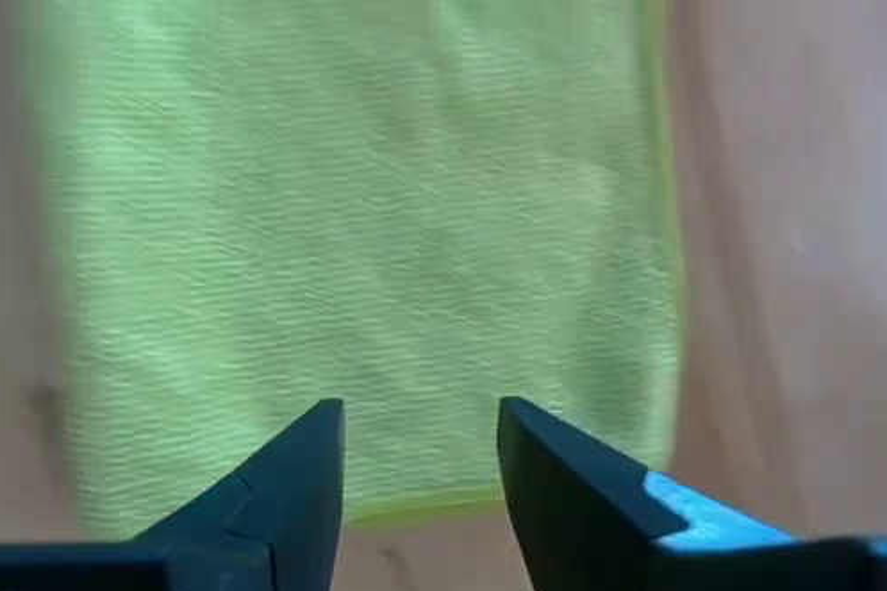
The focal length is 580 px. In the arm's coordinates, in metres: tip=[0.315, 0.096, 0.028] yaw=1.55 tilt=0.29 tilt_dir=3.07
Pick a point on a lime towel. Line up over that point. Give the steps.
Lime towel: pixel (356, 177)
Spot straight below the gripper: (409, 386)
Error right in the picture ~ -0.013 m
Error up in the picture ~ 0.052 m
Picture right, in the arm's axes = (cos(yaw), sin(yaw)) = (cos(1.55), sin(1.55)) = (0.021, 1.000)
Picture up, in the arm's axes = (-sin(yaw), cos(yaw)) = (-1.000, 0.021)
Move = error right * picture right + error up * picture up = -0.013 * (0.021, 1.000) + 0.052 * (-1.000, 0.021) = (-0.052, -0.012) m
Goal = tip + move = (0.315, 0.096) + (-0.052, -0.012) = (0.263, 0.084) m
Distance to move = sqrt((-0.052)**2 + (-0.012)**2) = 0.053 m
Lined up before the move (within 0.02 m)? 0.053 >= 0.02, so no
